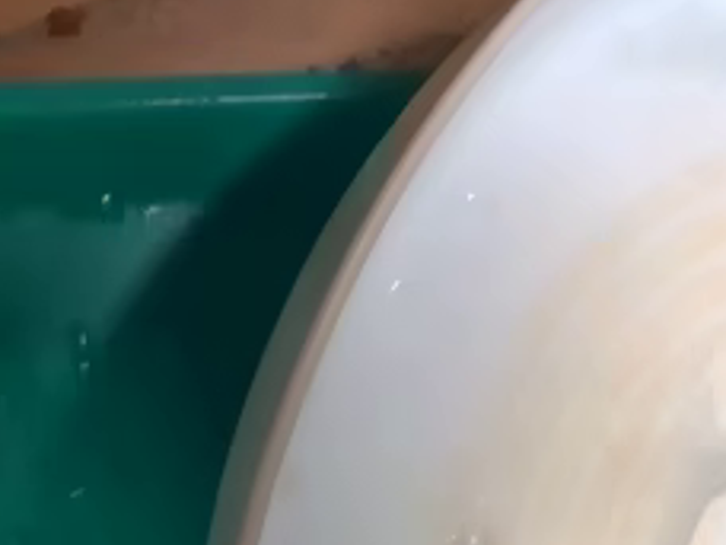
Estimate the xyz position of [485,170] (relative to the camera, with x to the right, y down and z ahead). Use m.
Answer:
(0.013, -0.011, 0.115)

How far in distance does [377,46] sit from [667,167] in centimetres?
6.1

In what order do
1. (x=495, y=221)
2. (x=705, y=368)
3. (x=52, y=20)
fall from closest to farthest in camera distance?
1. (x=495, y=221)
2. (x=705, y=368)
3. (x=52, y=20)

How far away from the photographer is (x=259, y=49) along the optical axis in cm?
17.0

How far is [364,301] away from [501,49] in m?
0.030

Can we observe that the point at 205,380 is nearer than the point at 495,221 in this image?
No

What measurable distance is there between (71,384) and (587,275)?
8.0cm

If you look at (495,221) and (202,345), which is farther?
(202,345)

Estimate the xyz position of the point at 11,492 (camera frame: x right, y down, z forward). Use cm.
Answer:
(-5.5, 3.4, 15.4)

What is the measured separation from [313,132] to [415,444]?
2.77 inches

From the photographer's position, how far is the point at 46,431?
0.156 metres

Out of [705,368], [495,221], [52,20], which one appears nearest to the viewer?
[495,221]

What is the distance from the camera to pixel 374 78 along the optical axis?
6.85 inches

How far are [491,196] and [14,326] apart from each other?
0.263 feet

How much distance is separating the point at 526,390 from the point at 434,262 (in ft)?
0.070

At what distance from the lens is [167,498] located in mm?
161

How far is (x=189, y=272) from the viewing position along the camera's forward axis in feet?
0.535

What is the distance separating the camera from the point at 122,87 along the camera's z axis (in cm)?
15.9

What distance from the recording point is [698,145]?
0.438 ft

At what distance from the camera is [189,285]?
16.3cm

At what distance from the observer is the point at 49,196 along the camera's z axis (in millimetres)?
157

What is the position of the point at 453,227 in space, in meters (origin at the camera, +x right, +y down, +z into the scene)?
(0.009, -0.005, 0.113)
